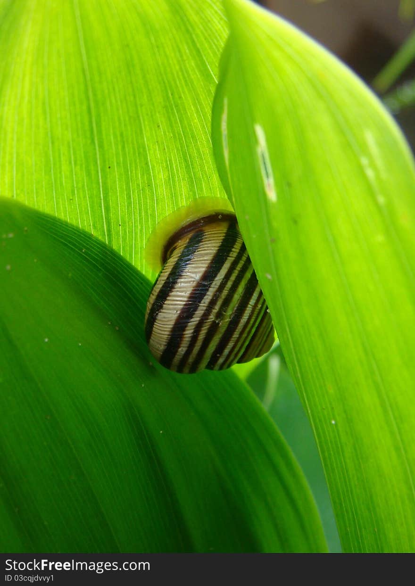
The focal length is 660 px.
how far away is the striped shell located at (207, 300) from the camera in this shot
about 3.2 inches
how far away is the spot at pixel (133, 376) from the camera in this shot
about 2.9 inches
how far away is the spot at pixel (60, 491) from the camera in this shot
about 2.8 inches
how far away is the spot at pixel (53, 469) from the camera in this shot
about 2.8 inches
